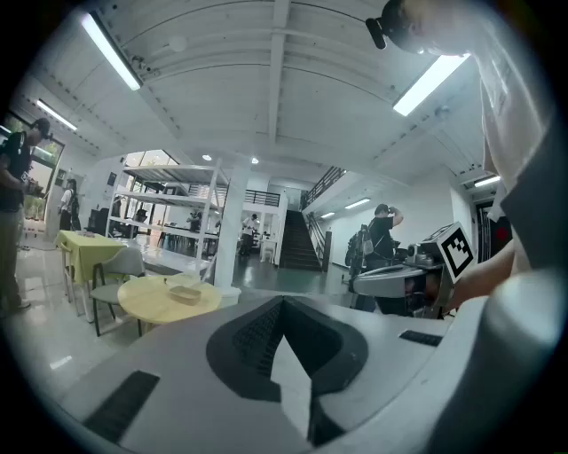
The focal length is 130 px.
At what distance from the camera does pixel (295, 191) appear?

8.69 m

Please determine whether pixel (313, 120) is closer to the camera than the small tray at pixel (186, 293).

no

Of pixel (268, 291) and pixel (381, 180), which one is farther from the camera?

pixel (381, 180)

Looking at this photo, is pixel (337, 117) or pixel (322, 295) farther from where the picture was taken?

pixel (322, 295)

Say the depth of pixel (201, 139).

2.03 m

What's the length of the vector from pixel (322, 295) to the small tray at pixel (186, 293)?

2.07 m

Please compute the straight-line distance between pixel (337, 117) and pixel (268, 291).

2.90 m

